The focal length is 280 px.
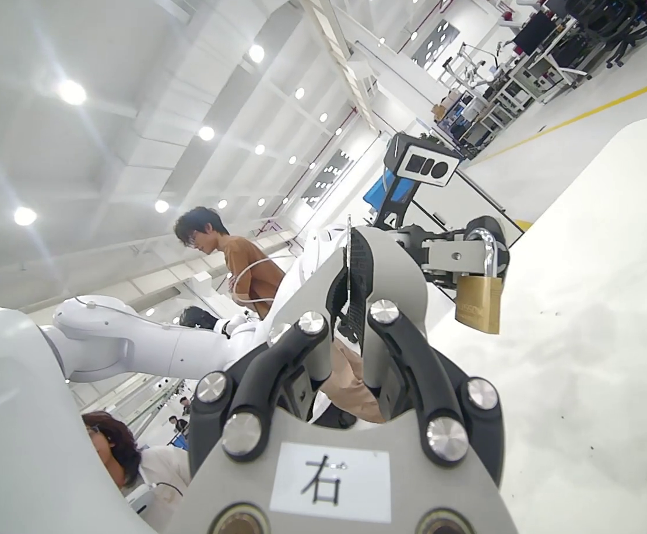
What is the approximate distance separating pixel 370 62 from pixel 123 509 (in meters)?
5.769

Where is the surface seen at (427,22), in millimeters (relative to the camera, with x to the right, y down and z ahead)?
(2202, -5158, 5218)

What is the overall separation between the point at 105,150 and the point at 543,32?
5940 mm

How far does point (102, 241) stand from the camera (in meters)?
3.574

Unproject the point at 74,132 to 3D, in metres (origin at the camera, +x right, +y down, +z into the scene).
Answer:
(-2.334, -1.247, 2.406)

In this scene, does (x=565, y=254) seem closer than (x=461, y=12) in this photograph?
Yes

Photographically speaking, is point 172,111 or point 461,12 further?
point 461,12

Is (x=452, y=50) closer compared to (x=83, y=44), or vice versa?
(x=83, y=44)

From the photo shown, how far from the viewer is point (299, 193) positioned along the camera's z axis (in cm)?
643.2

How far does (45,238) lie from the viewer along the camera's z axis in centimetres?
287.6

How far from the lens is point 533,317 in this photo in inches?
13.86

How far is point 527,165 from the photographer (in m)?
3.023

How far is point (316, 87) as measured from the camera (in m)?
4.754

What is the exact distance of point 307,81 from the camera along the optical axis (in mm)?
4490

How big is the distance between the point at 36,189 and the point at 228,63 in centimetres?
236.6

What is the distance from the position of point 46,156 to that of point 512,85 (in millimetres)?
6649

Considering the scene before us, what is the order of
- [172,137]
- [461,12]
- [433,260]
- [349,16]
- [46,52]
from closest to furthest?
[433,260], [46,52], [172,137], [349,16], [461,12]

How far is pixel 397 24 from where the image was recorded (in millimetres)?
4620

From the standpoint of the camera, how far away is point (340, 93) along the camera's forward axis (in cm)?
547.8

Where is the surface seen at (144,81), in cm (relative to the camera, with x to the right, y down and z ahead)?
(-178.5, -184.3, 255.9)

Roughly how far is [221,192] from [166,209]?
1.049m

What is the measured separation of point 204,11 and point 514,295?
3.519 meters

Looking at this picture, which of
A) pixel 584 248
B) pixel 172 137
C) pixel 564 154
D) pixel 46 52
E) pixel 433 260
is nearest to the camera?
pixel 433 260
